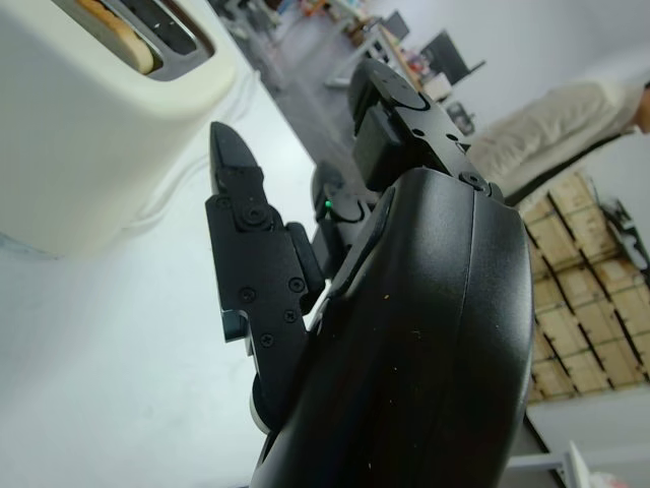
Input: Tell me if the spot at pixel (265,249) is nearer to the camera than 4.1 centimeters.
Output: no
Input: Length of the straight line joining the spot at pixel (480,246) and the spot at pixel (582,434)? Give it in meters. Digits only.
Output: 3.201
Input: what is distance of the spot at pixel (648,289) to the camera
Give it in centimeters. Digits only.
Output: 185.1
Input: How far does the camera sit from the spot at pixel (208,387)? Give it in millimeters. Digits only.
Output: 242
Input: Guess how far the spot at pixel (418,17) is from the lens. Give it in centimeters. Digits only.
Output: 275.7
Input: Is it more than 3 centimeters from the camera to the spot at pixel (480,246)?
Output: yes
